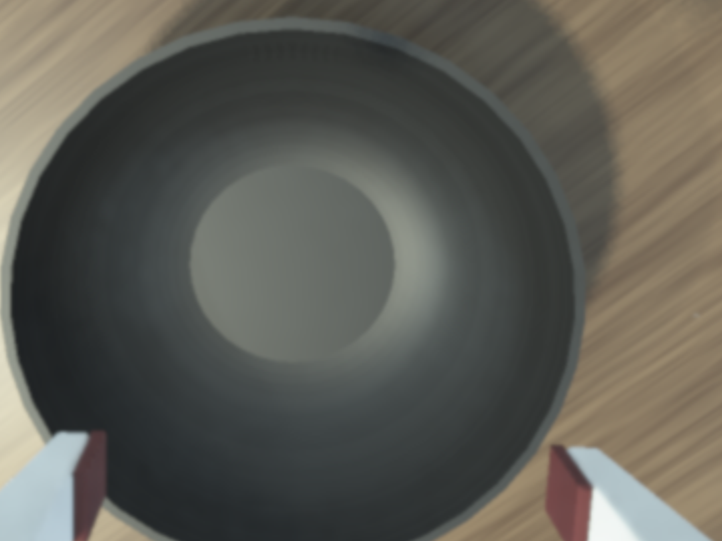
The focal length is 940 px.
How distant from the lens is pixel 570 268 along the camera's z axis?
271 mm

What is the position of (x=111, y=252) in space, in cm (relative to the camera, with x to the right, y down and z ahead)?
(-8.0, -0.6, 29.8)

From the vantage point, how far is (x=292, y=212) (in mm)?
311

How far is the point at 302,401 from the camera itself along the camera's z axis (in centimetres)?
32.7

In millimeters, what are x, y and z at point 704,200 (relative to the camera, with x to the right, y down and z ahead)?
(113, -24, 323)

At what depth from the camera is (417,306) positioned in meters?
0.32

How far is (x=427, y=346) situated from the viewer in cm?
32.0

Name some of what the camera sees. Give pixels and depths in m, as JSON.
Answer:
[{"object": "bowl", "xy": [294, 294], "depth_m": 0.319}]

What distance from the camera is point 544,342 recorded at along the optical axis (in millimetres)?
288

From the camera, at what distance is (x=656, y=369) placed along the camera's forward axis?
33.9cm

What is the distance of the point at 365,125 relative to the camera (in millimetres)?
295
